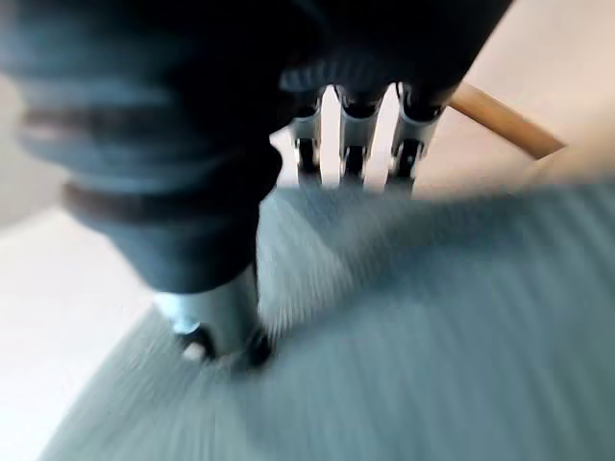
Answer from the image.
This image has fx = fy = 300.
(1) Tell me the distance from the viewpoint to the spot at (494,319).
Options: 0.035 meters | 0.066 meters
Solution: 0.066 meters
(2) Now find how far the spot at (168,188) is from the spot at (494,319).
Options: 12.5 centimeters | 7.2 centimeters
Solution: 7.2 centimeters
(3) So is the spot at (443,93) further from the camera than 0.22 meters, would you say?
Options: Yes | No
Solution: No
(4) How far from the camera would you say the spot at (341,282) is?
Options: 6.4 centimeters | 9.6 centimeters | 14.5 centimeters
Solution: 9.6 centimeters
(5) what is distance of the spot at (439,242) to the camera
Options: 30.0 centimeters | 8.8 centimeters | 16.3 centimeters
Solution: 8.8 centimeters
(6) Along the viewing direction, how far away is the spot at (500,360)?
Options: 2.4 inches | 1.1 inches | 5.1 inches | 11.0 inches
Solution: 2.4 inches
